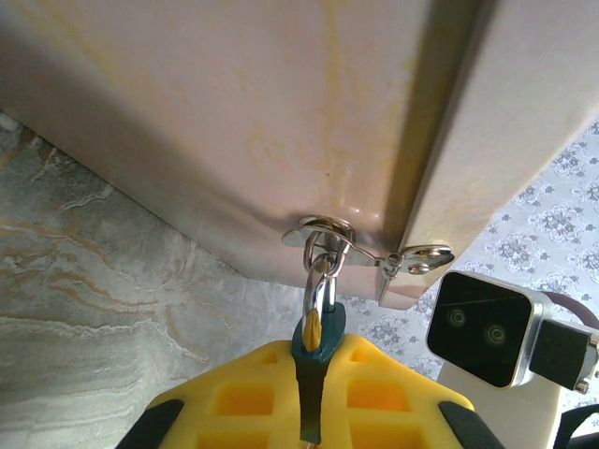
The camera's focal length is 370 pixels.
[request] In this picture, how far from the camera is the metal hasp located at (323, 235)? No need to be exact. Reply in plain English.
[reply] 92 mm from the camera.
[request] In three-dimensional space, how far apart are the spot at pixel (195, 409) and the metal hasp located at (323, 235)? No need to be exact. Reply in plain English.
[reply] Best guess: 48 mm.
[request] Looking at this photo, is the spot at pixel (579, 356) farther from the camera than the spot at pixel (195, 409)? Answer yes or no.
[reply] yes
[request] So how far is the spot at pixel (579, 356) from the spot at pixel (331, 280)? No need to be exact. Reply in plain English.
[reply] Close to 116 mm.
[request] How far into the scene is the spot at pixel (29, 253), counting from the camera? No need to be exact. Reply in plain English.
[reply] I'd estimate 72 mm.
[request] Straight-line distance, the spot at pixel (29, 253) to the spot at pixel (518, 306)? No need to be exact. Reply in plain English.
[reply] I get 166 mm.
